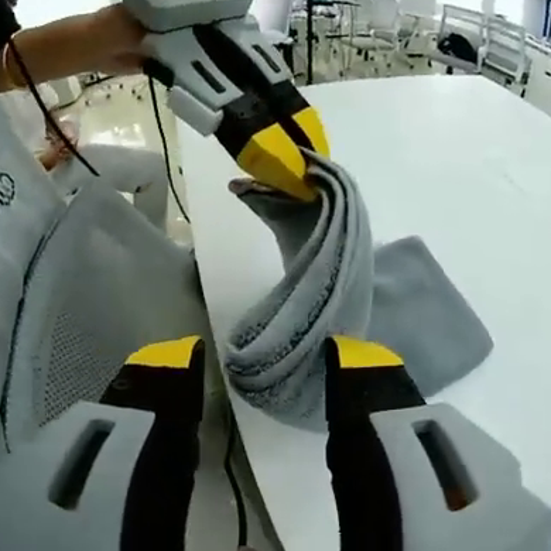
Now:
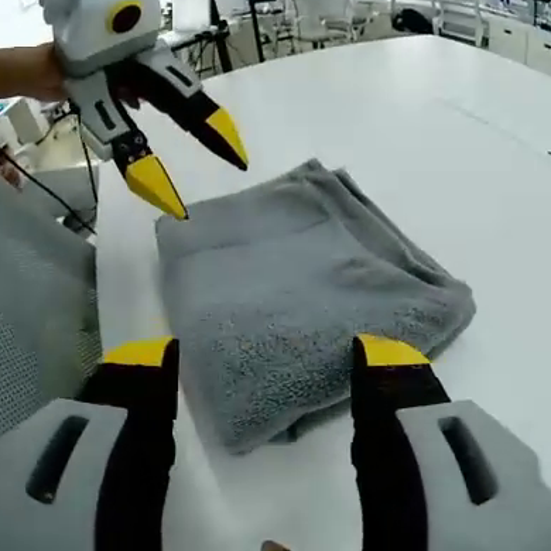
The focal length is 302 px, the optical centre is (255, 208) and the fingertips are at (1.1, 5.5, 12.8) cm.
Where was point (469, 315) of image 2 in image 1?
[487, 350]
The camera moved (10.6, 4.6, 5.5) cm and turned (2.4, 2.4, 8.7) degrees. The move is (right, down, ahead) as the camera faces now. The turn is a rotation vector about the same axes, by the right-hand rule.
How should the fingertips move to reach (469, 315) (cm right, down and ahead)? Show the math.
In image 1: (487, 350)
Lens distortion: too large to triangulate
Depth ≈ 14.5 cm
Right of the camera ≈ 13.4 cm
Down from the camera ≈ 6.8 cm
From the fingertips = (right, down, depth) - fingertips = (13.4, 6.8, 14.5) - (1.1, 5.5, 12.8) = (12.3, 1.3, 1.7) cm
Between the fingers? no
